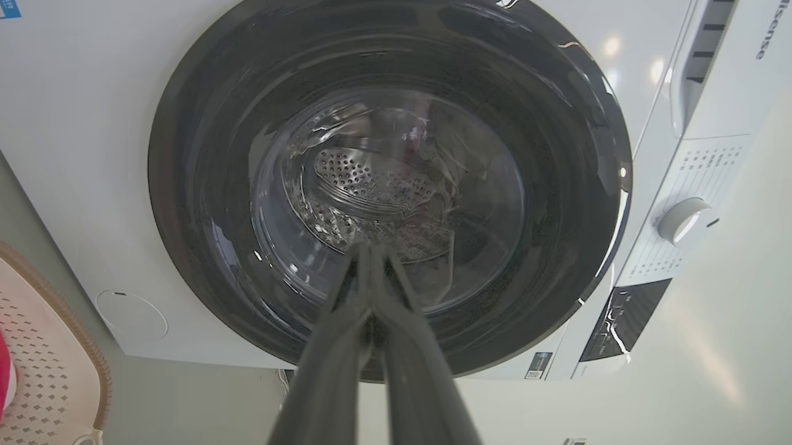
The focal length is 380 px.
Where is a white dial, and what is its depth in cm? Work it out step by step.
Location: (683, 220)
Edge pixels: (668, 240), (705, 202)
Apparent size = √((705 - 668)² + (240 - 202)²) = 53 px
True size ≈ 4.8 cm
Distance from the camera = focal length × true size / apparent size = 380 × 4.8 / 53 = 34.4 cm
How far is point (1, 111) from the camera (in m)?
0.374
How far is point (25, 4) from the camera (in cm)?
31.2
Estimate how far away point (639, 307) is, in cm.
42.9
